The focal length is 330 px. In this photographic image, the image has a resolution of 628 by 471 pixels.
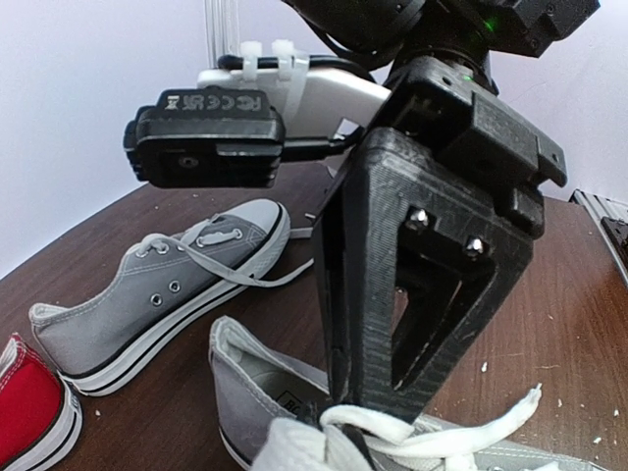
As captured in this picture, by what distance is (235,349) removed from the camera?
0.145 metres

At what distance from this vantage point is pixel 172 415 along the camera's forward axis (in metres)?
0.177

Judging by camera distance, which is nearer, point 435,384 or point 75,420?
point 435,384

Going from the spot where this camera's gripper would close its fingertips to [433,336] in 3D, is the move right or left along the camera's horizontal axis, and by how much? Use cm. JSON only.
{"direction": "right", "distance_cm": 3.3}

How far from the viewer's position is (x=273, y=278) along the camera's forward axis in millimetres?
295

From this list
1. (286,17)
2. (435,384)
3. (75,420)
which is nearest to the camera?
(435,384)

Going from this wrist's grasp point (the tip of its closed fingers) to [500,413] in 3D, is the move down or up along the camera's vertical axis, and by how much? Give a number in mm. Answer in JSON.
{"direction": "down", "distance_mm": 56}

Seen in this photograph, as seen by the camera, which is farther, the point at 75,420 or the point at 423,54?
the point at 75,420

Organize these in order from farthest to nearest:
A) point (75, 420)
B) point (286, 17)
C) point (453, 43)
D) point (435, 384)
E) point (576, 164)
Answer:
point (286, 17) → point (576, 164) → point (75, 420) → point (453, 43) → point (435, 384)

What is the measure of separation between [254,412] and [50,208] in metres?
0.453

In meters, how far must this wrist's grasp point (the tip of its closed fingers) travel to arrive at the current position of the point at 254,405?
0.048

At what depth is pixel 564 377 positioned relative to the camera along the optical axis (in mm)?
188

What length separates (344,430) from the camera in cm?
7.7

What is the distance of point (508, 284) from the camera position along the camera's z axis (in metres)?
0.094

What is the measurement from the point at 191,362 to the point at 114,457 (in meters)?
0.089

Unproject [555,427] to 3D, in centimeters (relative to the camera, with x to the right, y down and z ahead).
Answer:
(15.3, 12.0, 15.7)

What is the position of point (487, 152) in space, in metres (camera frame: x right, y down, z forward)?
(0.047, -0.026, 0.084)

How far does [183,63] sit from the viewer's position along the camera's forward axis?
54.1 centimetres

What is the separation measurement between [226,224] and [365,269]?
21.1 centimetres

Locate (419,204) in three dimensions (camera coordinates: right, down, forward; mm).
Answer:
(27, -11, 88)

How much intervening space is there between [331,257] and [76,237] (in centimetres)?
41.2

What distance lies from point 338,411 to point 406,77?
0.094 meters

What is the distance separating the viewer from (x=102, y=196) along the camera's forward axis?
445 mm

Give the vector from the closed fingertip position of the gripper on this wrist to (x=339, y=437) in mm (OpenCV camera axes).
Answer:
(3, -6, -21)

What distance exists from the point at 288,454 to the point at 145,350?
0.183 m

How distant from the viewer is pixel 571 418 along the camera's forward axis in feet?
0.523

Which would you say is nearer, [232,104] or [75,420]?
[232,104]
